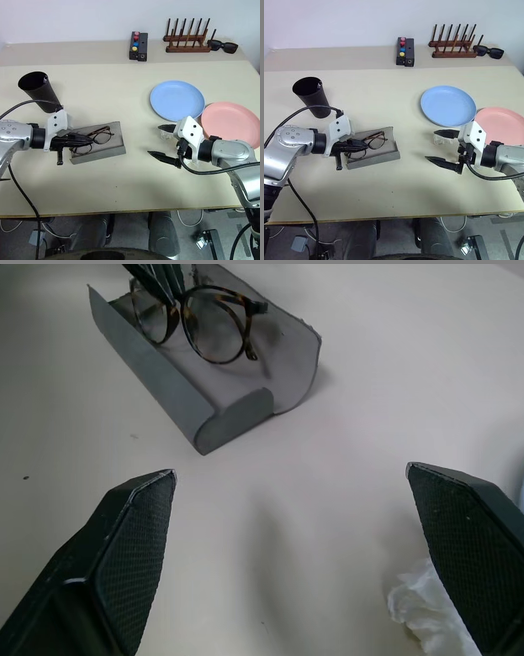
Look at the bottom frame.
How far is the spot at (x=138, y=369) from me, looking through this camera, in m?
approximately 0.211 m
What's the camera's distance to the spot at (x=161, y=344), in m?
approximately 0.254 m
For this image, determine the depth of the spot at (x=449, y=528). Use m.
approximately 0.080 m
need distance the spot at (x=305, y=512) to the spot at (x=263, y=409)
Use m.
approximately 0.072 m
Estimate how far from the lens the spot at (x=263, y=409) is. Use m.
approximately 0.211 m
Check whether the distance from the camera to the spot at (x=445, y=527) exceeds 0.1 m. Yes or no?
no
